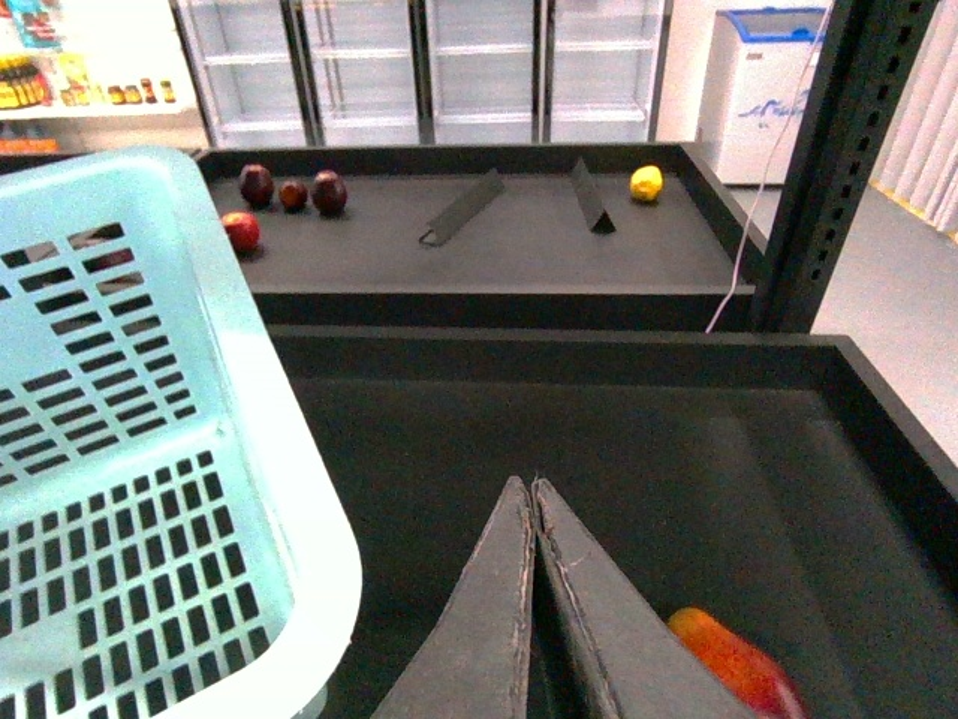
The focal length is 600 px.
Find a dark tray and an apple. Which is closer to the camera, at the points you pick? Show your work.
Dark tray: pixel (753, 475), depth ≈ 65.3 cm
Apple: pixel (331, 195), depth ≈ 124.1 cm
Comparison: 65.3 < 124.1
Answer: dark tray
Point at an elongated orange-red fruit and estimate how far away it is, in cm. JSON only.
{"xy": [746, 670], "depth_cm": 43.7}
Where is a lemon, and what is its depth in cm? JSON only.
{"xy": [647, 180], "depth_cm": 126.7}
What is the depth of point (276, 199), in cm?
135.0
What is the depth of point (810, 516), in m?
0.604
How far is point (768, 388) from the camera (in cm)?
76.9
